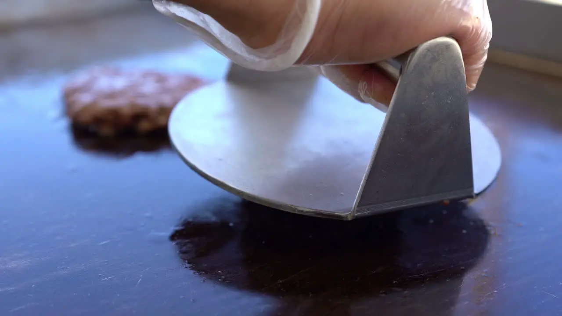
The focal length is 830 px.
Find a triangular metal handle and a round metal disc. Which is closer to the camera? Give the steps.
Triangular metal handle: pixel (423, 136), depth ≈ 33.2 cm
Round metal disc: pixel (292, 143), depth ≈ 39.2 cm
Depths: 33.2 < 39.2
Answer: triangular metal handle
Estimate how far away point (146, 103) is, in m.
0.444
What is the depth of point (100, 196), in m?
0.377
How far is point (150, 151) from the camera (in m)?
0.422
